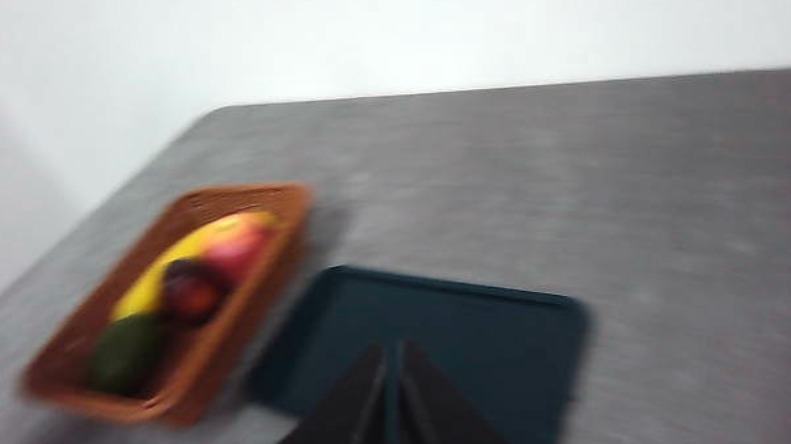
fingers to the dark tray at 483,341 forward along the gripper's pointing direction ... 30.3cm
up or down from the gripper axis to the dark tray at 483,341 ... down
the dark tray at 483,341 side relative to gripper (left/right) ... right
